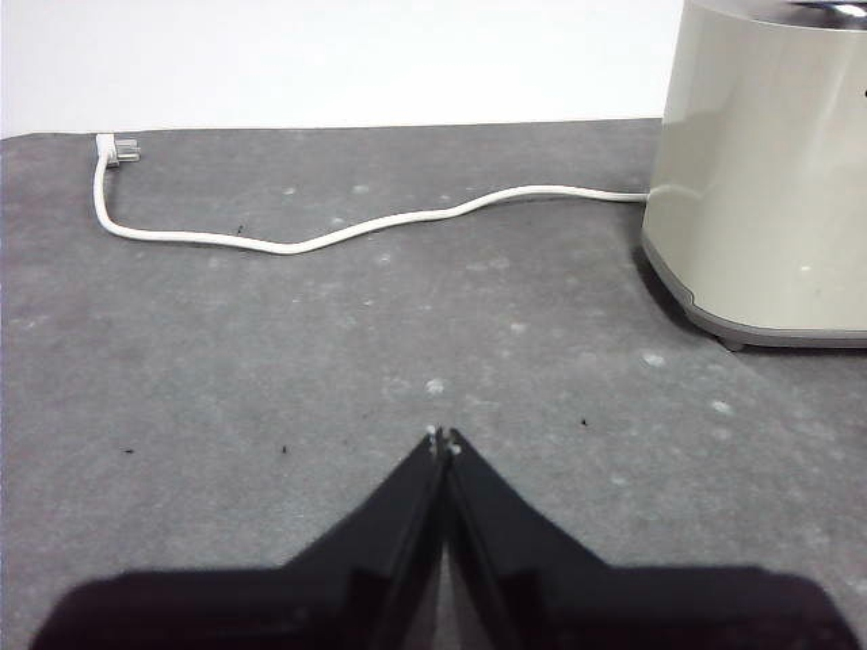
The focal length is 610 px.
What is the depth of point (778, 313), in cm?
32.7
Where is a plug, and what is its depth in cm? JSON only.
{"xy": [118, 152], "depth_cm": 62.1}
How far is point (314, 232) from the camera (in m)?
0.49
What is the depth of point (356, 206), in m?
0.53
